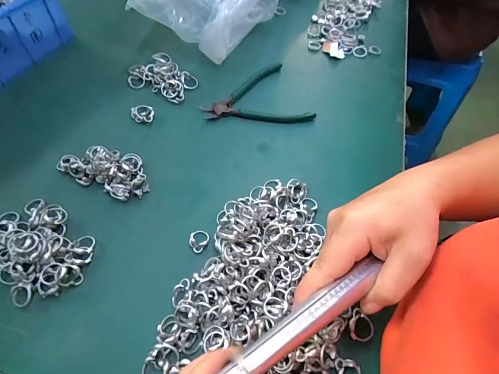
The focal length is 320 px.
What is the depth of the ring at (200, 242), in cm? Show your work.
Opposite edges: (199, 230), (199, 254)
Real span across the line of sight ≈ 2.5 cm
Span in the image = 254 - 230 = 24 px
Depth = focal length × real span / span in the image = 320 × 2.5 / 24 = 33.3 cm
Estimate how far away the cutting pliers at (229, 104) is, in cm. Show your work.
Opposite edges: (207, 113), (315, 113)
Real span across the line of sight ≈ 15.5 cm
Span in the image = 315 - 207 = 108 px
Depth = focal length × real span / span in the image = 320 × 15.5 / 108 = 45.9 cm
